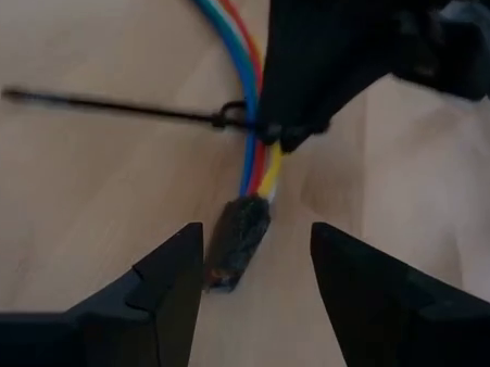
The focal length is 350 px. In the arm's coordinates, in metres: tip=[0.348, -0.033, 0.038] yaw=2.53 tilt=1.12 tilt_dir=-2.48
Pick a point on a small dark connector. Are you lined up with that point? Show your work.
Small dark connector: pixel (238, 244)
Where the gripper would land if it went straight down: (219, 269)
Offset right in the image ≈ 0.005 m
Offset up in the image ≈ 0.010 m
Image right, in the arm's axes = (cos(yaw), sin(yaw)) = (cos(2.53), sin(2.53)) = (-0.819, 0.574)
Image up, in the arm's axes = (-sin(yaw), cos(yaw)) = (-0.574, -0.819)
Move = offset right · image right + offset up · image up = 0.005 · (-0.819, 0.574) + 0.010 · (-0.574, -0.819) = (-0.010, -0.005) m
Goal = tip + move = (0.348, -0.033) + (-0.010, -0.005) = (0.338, -0.038) m
Length of the move = √((-0.010)² + (-0.005)²) = 0.011 m
Lined up (within 0.02 m)? 0.011 < 0.02, so yes
